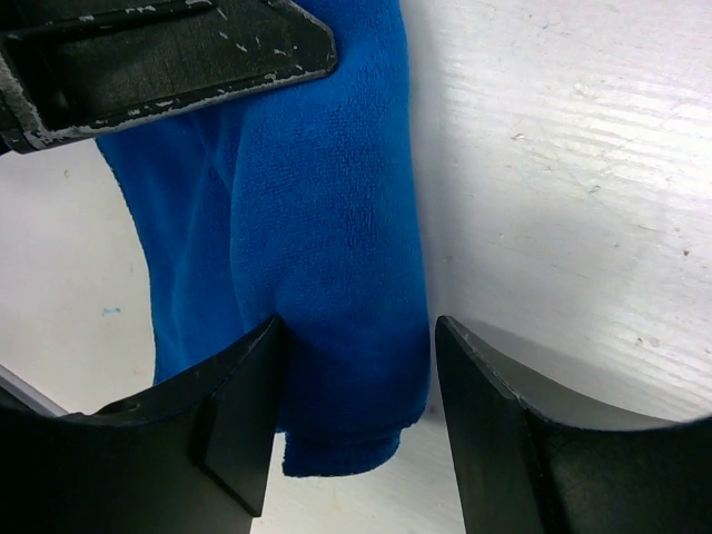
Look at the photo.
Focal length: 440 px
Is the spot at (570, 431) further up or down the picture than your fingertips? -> down
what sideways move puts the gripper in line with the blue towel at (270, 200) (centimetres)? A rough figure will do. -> left: 3 cm
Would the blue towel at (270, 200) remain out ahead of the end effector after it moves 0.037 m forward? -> no
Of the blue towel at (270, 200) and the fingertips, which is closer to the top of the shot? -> the blue towel at (270, 200)
